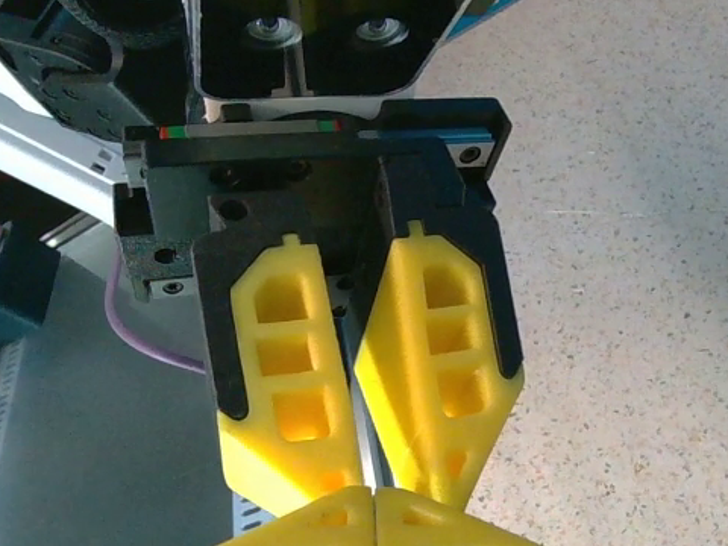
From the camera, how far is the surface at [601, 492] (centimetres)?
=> 34 centimetres
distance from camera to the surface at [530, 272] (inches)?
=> 17 inches
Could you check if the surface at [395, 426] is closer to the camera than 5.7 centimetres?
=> Nope
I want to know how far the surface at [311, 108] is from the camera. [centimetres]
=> 14 centimetres
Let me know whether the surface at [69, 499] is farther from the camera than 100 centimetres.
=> Nope
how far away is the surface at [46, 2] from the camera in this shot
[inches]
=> 9 inches
